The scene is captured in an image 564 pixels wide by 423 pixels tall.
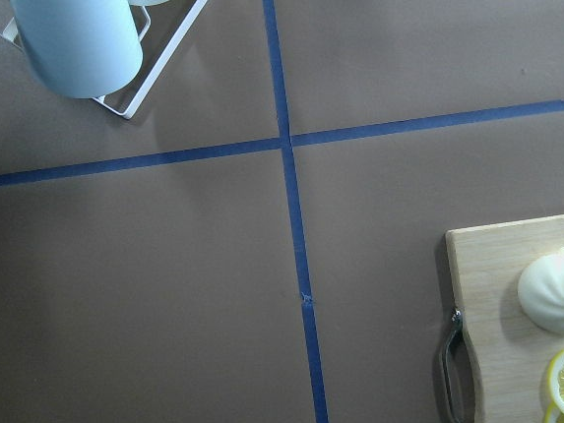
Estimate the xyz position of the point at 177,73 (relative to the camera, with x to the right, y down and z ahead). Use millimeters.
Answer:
(-91, -121, 397)

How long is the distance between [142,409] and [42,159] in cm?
23.1

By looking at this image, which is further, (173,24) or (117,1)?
(173,24)

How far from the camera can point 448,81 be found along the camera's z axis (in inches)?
15.32

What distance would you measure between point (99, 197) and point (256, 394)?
21.4 centimetres

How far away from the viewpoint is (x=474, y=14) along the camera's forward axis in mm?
391

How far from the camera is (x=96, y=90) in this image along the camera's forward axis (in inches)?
11.78

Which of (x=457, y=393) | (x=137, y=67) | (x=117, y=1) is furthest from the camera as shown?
(x=457, y=393)

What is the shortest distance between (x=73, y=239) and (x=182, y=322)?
0.118 metres

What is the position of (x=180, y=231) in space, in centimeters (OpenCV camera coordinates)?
(-8.7, 1.7, 39.0)

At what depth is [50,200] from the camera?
0.395 m

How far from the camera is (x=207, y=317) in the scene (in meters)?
0.386

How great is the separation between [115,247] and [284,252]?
145mm

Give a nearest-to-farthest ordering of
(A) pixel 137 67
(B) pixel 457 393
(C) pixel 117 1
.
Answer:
(C) pixel 117 1, (A) pixel 137 67, (B) pixel 457 393

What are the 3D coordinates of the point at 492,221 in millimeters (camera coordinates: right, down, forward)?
(175, 9, 382)

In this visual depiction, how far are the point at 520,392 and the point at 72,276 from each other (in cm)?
37.7

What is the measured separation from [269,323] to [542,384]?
0.721 feet

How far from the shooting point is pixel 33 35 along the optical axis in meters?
0.267

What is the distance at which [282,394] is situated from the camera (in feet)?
1.250

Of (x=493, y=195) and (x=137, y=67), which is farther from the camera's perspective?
(x=493, y=195)

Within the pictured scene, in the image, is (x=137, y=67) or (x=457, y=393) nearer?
(x=137, y=67)

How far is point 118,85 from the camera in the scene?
0.305 metres

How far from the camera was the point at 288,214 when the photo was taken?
0.388 m
